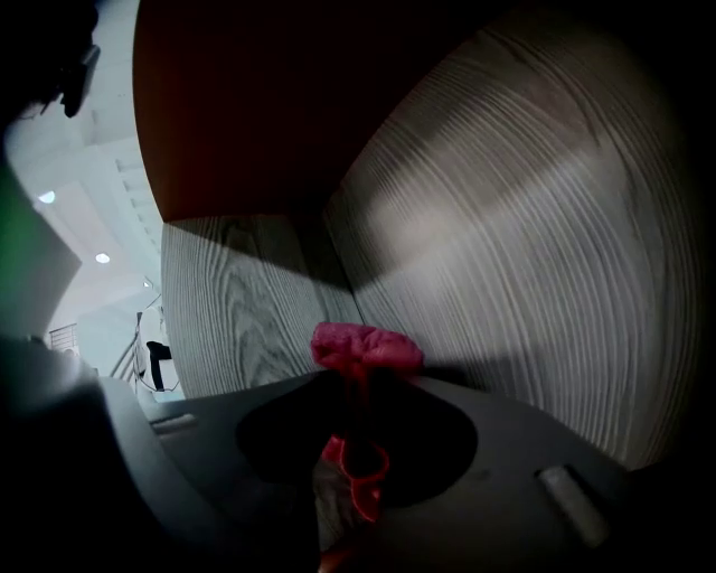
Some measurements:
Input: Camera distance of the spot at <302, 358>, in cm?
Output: Roughly 10.4cm
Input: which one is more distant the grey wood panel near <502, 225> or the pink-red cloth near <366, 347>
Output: The pink-red cloth
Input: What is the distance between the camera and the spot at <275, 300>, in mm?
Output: Roughly 108mm
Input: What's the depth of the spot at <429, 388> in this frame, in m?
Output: Roughly 0.067m
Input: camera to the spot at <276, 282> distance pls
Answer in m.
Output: Roughly 0.113m
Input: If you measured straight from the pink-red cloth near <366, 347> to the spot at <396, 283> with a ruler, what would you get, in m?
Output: Roughly 0.046m
